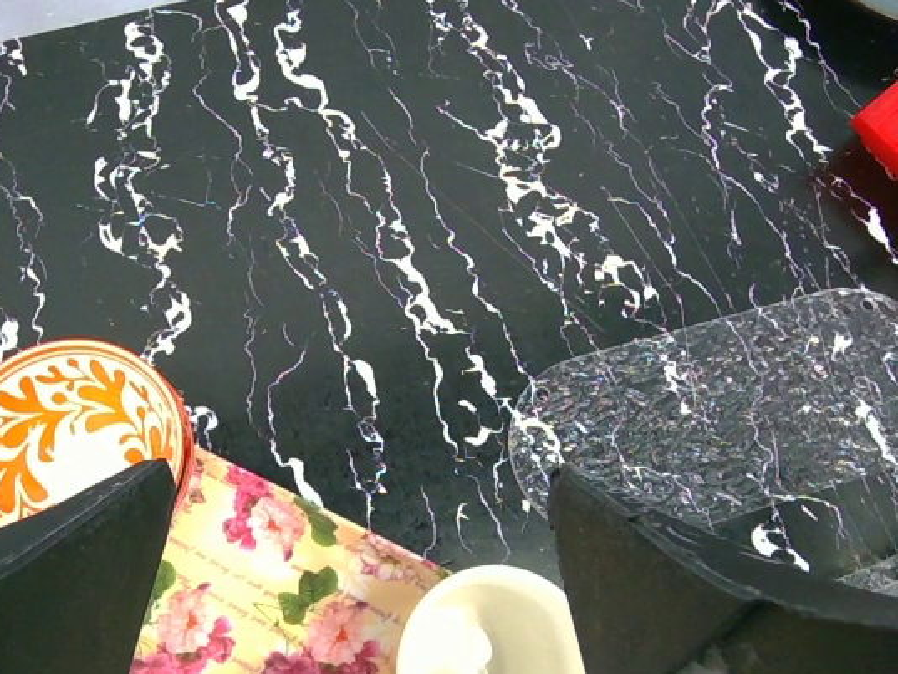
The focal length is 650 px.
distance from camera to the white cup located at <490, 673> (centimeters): 30.3
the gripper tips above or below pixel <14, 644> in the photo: above
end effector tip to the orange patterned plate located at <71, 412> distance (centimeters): 25.7
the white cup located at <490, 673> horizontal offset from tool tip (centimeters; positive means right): +6.0
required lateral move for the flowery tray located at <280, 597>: left
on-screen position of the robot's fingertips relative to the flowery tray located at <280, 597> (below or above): above
